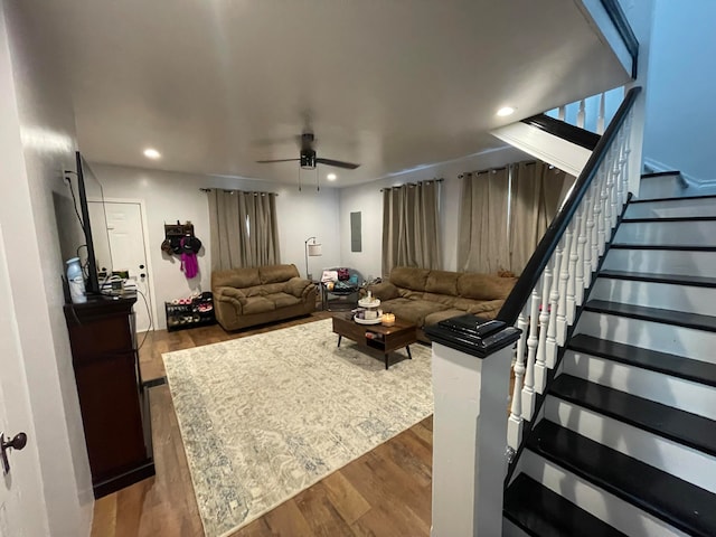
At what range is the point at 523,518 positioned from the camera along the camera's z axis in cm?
119

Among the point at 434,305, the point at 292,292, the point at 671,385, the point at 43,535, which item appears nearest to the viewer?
the point at 43,535

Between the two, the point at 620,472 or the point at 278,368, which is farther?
the point at 278,368

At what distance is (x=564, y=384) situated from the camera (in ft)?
4.90

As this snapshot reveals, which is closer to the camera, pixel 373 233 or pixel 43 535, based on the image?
pixel 43 535

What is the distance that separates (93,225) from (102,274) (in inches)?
15.5

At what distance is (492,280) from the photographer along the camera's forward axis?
414 centimetres

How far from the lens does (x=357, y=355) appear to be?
363cm

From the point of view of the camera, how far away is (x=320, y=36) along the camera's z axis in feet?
5.43

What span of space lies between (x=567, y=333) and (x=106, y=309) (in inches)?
101

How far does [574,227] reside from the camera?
150 cm

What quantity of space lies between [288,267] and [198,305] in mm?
1717

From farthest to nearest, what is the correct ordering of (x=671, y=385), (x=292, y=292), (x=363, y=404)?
(x=292, y=292) > (x=363, y=404) > (x=671, y=385)

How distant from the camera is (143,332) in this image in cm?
476

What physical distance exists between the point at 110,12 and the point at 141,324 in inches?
182

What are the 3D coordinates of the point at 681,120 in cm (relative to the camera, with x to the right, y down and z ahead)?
(296, -135, 271)

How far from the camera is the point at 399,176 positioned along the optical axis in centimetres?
564

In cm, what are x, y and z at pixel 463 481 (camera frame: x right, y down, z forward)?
(36, 73, 102)

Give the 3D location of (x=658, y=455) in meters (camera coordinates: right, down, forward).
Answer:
(1.20, 0.75, 1.18)

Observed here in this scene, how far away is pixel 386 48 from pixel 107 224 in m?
4.80

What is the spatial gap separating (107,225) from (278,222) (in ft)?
8.83

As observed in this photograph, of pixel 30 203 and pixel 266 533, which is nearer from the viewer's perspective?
pixel 30 203

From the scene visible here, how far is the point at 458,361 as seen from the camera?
0.98 metres
